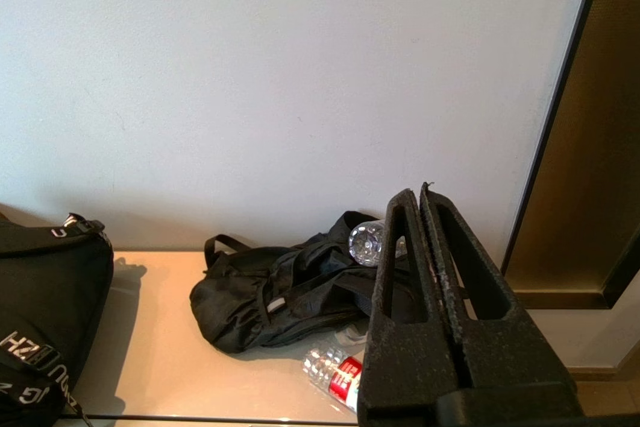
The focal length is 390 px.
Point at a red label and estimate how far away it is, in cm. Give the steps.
Location: (349, 368)
Opposite edges: (335, 397), (354, 358)
Span in the image = √((354 − 335)² + (397 − 358)²) = 43 px
True span ≈ 6.7 cm
Depth = focal length × true span ÷ span in the image = 390 × 6.7 ÷ 43 = 60.8 cm
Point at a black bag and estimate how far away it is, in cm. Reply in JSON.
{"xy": [44, 264], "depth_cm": 66.6}
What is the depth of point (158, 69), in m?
0.61
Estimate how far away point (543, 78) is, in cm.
60.6
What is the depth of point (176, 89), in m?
0.63
